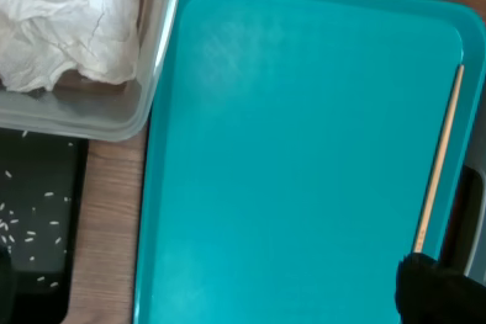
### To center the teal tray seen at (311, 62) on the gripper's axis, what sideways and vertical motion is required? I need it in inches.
Right by 3.6 inches; down by 1.2 inches.

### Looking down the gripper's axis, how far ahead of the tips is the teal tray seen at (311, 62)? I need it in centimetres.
Around 26.8 centimetres.

